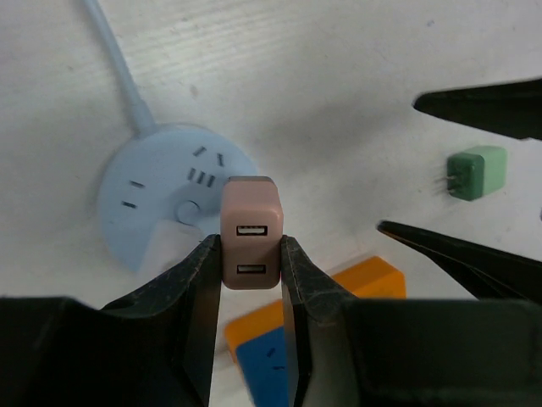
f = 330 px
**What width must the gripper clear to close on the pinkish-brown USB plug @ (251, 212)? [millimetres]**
25 millimetres

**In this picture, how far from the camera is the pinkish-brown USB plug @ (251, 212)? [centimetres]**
13.3 centimetres

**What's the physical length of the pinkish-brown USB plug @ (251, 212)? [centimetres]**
5.2 centimetres

